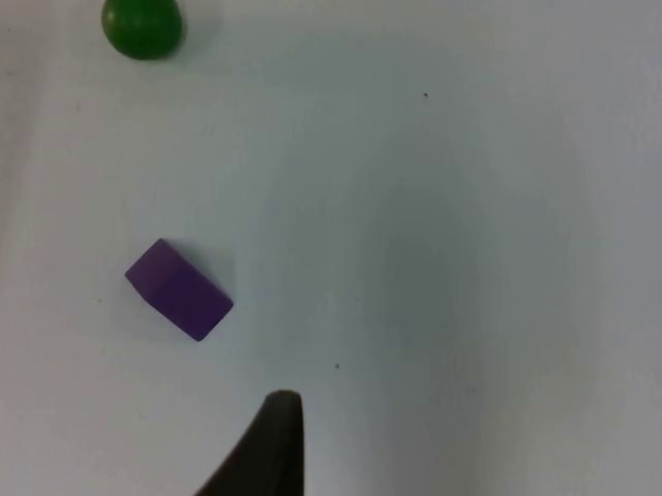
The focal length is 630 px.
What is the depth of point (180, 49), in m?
0.399
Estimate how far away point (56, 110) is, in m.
0.390
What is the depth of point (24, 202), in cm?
37.7
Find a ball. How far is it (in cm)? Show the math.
Location: (141, 25)
Opposite edges: (102, 30), (183, 30)
Apparent size = 183 − 102 = 81 px
Real size ≈ 4.7 cm
Distance = focal length × real size ÷ apparent size = 630 × 4.7 ÷ 81 = 36.6 cm
